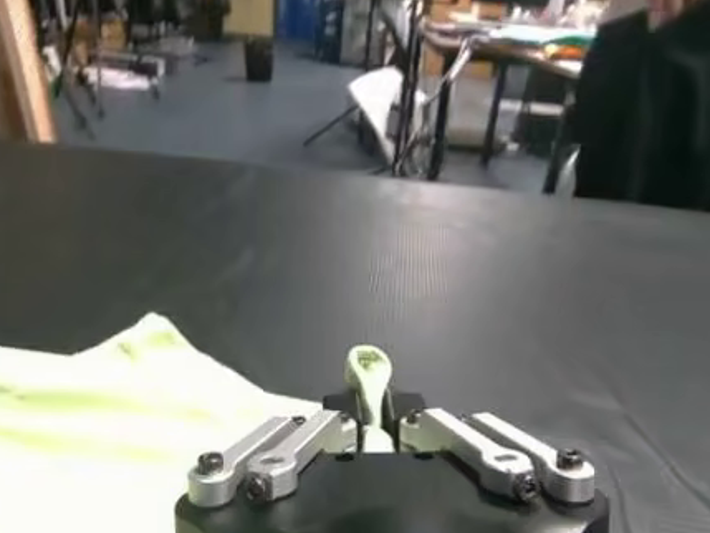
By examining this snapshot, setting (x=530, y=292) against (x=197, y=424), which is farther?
(x=530, y=292)

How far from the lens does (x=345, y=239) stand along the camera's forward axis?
0.39 meters

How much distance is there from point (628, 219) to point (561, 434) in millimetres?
286

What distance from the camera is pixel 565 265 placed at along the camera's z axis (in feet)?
1.24

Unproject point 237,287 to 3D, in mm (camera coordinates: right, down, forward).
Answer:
(-69, 12, 321)

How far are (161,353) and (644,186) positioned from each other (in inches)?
26.77

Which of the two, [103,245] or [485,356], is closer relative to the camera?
[485,356]

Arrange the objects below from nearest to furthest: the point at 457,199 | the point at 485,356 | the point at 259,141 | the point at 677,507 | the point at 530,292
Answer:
the point at 677,507 → the point at 485,356 → the point at 530,292 → the point at 457,199 → the point at 259,141

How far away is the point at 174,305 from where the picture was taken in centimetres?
30.1

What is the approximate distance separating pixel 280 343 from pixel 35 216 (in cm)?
22.7

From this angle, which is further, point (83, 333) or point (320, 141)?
point (320, 141)

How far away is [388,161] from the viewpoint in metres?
3.22

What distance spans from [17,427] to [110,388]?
1.81 inches

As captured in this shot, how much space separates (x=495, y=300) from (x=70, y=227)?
0.943 feet

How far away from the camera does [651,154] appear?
70.9cm

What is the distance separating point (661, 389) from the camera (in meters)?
0.27

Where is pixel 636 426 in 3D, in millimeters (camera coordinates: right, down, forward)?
(128, 72, 247)

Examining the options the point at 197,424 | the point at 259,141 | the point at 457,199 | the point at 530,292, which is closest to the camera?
the point at 197,424

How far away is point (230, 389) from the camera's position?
0.794 feet

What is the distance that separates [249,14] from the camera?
23.016 ft

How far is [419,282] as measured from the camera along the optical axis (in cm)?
34.5

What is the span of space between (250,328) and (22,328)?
11.4 cm

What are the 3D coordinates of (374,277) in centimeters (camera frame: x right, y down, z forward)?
(1.2, 0.7, 34.4)
